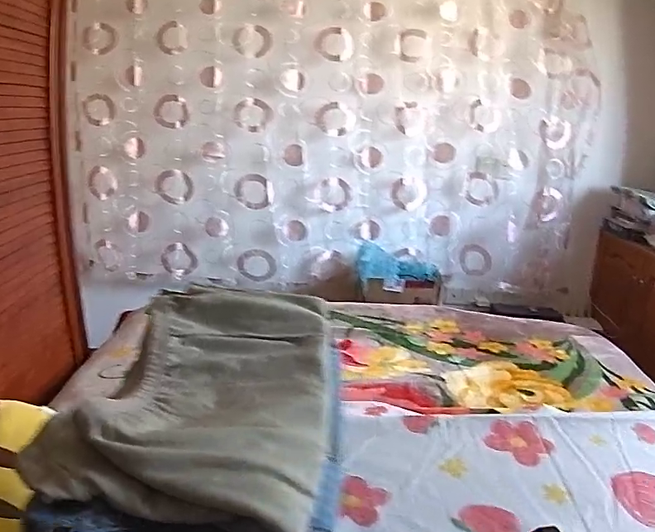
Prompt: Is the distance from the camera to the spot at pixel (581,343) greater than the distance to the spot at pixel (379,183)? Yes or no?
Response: No

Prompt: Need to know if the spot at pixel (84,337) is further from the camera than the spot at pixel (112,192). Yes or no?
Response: No

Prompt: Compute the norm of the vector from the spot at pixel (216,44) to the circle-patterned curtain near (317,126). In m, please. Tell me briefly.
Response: Approximately 0.46 m.

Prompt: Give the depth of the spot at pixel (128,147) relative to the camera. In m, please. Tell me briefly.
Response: Around 1.69 m.

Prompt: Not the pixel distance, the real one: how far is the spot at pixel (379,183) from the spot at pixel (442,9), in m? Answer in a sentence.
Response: I get 0.69 m.

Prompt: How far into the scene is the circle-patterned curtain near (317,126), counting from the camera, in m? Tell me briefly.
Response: 1.72 m or so.

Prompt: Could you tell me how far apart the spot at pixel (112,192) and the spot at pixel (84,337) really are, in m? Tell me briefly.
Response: Around 0.84 m.

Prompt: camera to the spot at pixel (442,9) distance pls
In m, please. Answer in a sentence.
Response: I'd estimate 1.63 m.

